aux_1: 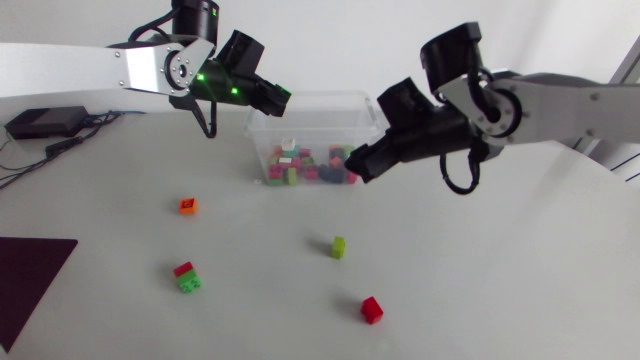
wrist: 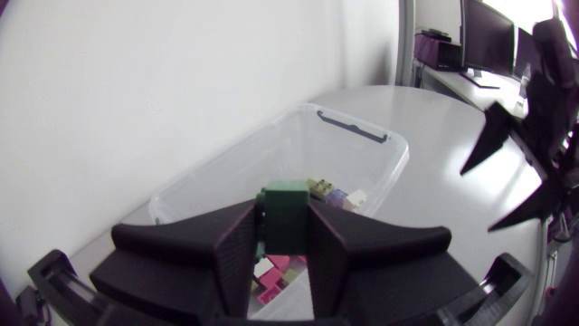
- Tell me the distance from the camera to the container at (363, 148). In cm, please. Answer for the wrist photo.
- The container at (363, 148) appears at a camera distance of 28.8 centimetres.
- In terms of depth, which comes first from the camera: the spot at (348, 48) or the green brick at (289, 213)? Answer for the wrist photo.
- In the comparison between the spot at (348, 48) and the green brick at (289, 213), the closer to the camera is the green brick at (289, 213).
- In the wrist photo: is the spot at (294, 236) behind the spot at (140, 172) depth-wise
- No
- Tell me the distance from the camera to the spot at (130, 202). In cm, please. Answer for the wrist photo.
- The scene depth at the spot at (130, 202) is 40.7 centimetres.
